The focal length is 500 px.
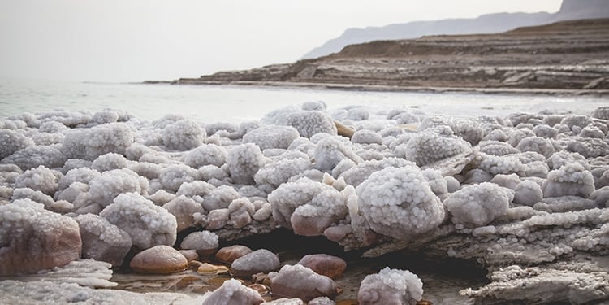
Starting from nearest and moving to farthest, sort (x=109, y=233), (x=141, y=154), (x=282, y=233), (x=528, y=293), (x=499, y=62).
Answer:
1. (x=528, y=293)
2. (x=109, y=233)
3. (x=282, y=233)
4. (x=141, y=154)
5. (x=499, y=62)

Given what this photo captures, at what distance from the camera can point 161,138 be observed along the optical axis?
317 cm

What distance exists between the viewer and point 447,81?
17.9m

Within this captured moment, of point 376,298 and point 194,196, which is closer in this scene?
point 376,298

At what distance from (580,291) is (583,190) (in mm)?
720

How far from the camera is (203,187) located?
6.73 ft

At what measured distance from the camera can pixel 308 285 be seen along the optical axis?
1415 mm

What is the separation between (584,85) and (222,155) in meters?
13.7

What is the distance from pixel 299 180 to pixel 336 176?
0.32 metres

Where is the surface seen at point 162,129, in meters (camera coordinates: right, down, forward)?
(-0.96, -0.15, 3.40)

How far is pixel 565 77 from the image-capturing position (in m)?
14.5

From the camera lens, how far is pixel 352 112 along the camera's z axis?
17.1ft

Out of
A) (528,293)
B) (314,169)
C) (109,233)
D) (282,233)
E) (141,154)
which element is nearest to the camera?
(528,293)

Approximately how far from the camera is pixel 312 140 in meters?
2.97

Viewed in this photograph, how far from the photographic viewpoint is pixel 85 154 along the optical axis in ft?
8.47

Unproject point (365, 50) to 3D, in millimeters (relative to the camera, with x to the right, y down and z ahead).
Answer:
(3909, -6472, 32125)

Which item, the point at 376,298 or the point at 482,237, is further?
the point at 482,237

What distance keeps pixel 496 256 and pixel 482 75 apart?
670 inches

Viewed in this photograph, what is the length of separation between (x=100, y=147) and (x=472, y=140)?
6.98 feet

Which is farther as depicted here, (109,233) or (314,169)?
(314,169)

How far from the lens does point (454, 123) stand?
10.1 feet

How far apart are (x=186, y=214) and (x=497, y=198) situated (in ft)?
3.60

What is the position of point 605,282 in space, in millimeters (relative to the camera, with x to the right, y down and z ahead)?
(739, 319, 1237)
